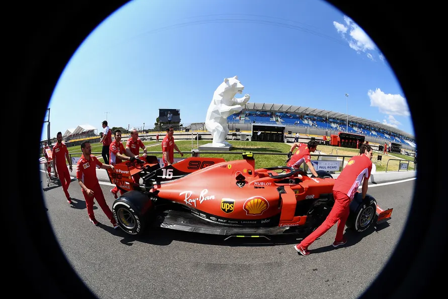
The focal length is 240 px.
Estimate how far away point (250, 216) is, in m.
4.013
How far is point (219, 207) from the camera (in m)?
4.061
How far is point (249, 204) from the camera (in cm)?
399.8
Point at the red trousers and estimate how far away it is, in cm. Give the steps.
Pixel: (331, 220)
Endpoints: (306, 248), (349, 198)
Span in pixels = √((349 - 306)² + (248 - 198)²) = 66 px
Physical span ≈ 103.8 cm
Distance from the camera = focal length × physical span / span in pixels = 240 × 103.8 / 66 = 377.5 cm
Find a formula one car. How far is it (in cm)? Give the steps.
Pixel: (229, 197)
Endpoints: (122, 191), (392, 209)
Span in pixels = √((392 - 122)² + (209 - 191)²) = 271 px
Physical span ≈ 481.6 cm
Distance from the camera = focal length × physical span / span in pixels = 240 × 481.6 / 271 = 426.5 cm
